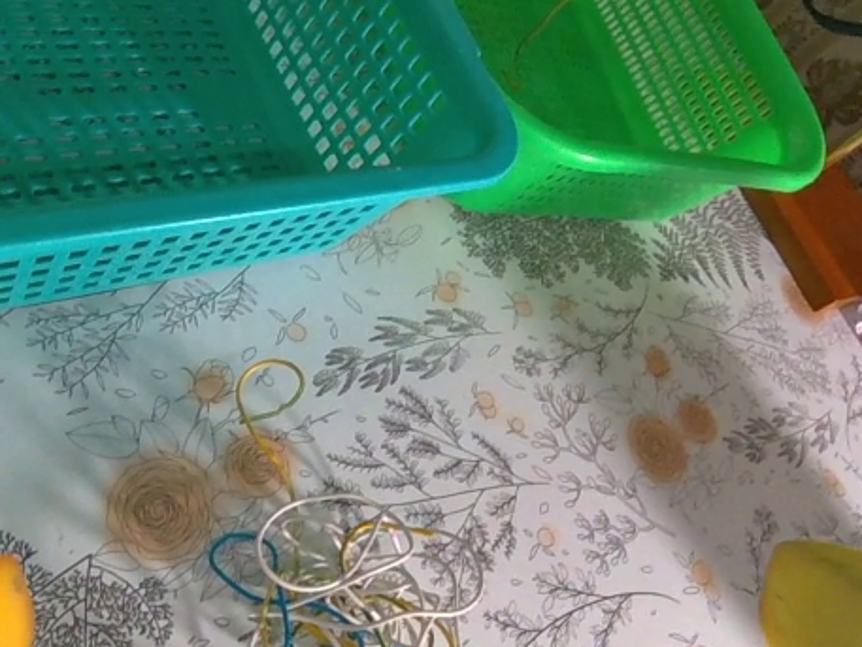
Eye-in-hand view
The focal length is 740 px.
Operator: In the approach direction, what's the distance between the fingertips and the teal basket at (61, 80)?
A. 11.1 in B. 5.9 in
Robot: A
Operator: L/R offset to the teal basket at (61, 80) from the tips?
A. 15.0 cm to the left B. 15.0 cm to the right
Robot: A
